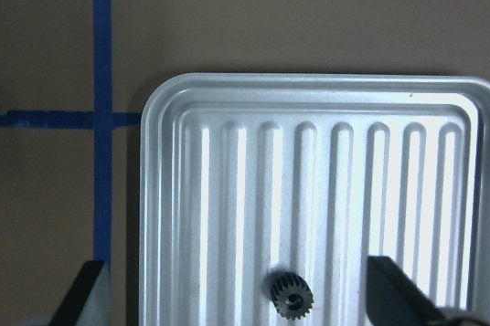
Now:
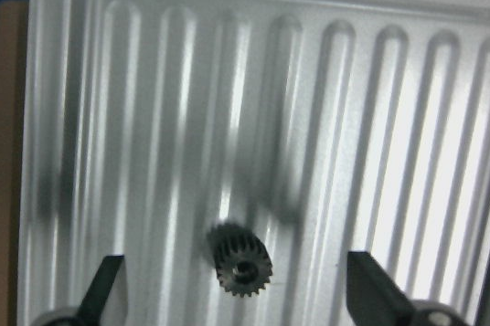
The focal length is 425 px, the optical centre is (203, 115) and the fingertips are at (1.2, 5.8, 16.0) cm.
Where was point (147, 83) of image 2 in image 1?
[215, 174]
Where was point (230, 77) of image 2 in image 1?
[272, 165]
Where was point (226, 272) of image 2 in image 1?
[281, 302]
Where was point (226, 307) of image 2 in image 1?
out of view
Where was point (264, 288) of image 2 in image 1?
[308, 312]
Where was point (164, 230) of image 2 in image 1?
[233, 275]
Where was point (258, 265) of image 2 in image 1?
[303, 296]
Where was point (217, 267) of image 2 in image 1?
[273, 299]
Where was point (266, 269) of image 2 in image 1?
[309, 298]
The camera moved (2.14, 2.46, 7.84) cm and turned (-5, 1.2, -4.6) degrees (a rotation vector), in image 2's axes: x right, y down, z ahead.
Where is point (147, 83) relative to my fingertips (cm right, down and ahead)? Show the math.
Same point in image 1: (215, 174)
Lens distortion: small
With the camera's turn undone = (215, 174) rotated by (5, -1.2, 4.6) degrees = (203, 137)
Shift in x = 203 - 147 = 56 px
Pixels from centre = 203 - 203 = 0 px
Depth = (focal length * move right - pixels from centre * move ahead) / shift = (425 * 2.14 - 0 * 7.84) / 56 = (909.5 - 0) / 56 = 909.5 / 56 = 16.2 cm
Right of the camera = (x - centre x) * depth / focal length = (147 - 203) * 16.2 / 425 = -2.1 cm
Down from the camera = (y - centre y) * depth / focal length = (83 - 115) * 16.2 / 425 = -1.2 cm
From the fingertips = (right, down, depth) - fingertips = (-2.1, -1.2, 16.2) - (1.2, 5.8, 16.0) = (-3.3, -7.0, 0.2) cm
Between the fingers? no
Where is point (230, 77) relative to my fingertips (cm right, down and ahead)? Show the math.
Same point in image 1: (272, 165)
Lens distortion: small
With the camera's turn undone = (272, 165) rotated by (5, -1.2, 4.6) degrees = (260, 133)
Shift in y = 133 - 77 = 56 px
Pixels from centre = 133 - 115 = 18 px
Depth = (focal length * move down - pixels from centre * move ahead) / shift = (425 * 2.46 - 18 * 7.84) / 56 = (1045.5 - 141.12) / 56 = 904.38 / 56 = 16.1 cm
Right of the camera = (x - centre x) * depth / focal length = (230 - 203) * 16.1 / 425 = 1.0 cm
Down from the camera = (y - centre y) * depth / focal length = (77 - 115) * 16.1 / 425 = -1.4 cm
From the fingertips = (right, down, depth) - fingertips = (1.0, -1.4, 16.1) - (1.2, 5.8, 16.0) = (-0.2, -7.2, 0.1) cm
Between the fingers? no
